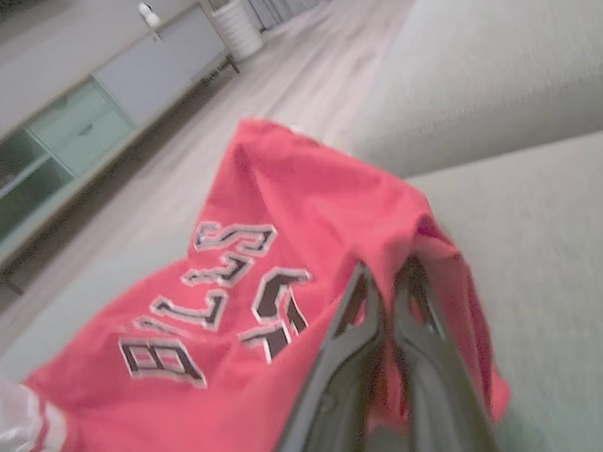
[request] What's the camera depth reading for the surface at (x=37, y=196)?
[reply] 213 cm
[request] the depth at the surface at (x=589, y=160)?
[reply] 26 cm
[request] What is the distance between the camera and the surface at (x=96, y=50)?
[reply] 278 cm
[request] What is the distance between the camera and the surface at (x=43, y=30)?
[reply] 256 cm
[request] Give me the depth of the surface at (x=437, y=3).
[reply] 77 cm
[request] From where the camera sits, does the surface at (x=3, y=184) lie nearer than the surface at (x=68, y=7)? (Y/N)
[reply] Y
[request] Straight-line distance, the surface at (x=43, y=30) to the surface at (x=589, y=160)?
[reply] 292 cm
